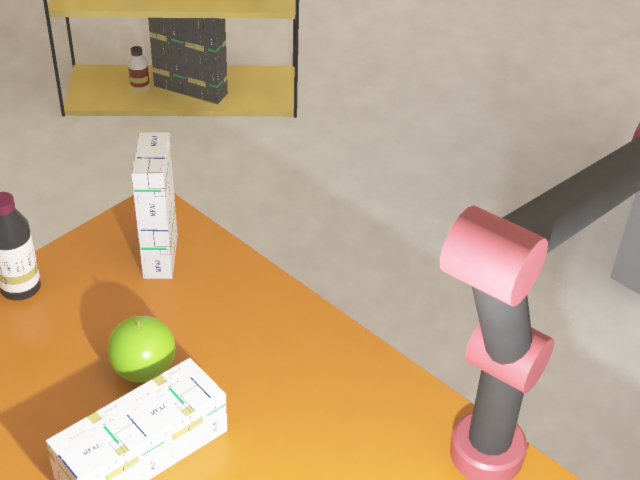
nearer item, the spot at 6,30 vs the box at 155,204: box at 155,204
the spot at 222,397 camera depth (centimetres): 123
viewer distance to the spot at 461,291 (centimetres): 234
